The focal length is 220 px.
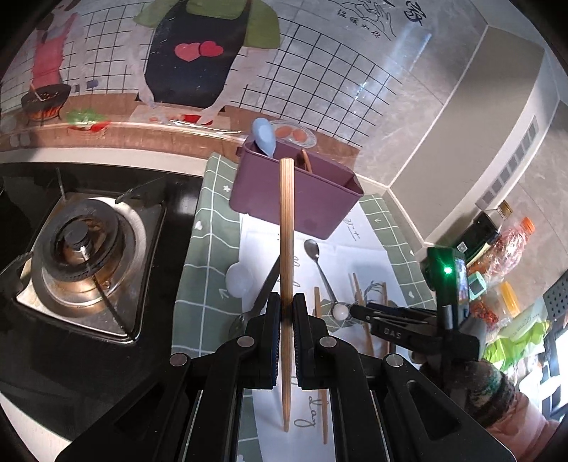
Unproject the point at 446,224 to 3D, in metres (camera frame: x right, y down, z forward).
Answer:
(0.358, -0.036, 0.388)

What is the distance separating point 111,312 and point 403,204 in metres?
0.605

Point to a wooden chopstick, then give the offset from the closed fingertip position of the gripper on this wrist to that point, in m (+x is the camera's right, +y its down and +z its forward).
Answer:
(285, 220), offset (0.001, -0.044, -0.025)

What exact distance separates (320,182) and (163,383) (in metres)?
0.283

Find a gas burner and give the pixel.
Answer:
(78, 259)

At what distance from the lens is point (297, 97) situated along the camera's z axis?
1.131 feet

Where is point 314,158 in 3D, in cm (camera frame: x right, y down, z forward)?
(4.9, -13.5, 34.3)

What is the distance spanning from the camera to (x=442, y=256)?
0.165 metres

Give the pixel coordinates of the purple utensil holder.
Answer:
(299, 192)

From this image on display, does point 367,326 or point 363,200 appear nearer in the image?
point 367,326

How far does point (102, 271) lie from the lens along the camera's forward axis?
0.553ft

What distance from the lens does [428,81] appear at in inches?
12.15

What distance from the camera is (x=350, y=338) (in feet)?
0.863

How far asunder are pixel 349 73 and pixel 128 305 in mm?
491

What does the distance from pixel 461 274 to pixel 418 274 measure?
0.275 m

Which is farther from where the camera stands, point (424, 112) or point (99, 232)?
point (424, 112)

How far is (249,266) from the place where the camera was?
279 mm

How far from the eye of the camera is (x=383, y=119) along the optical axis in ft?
1.280

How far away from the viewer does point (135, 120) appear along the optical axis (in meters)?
0.305
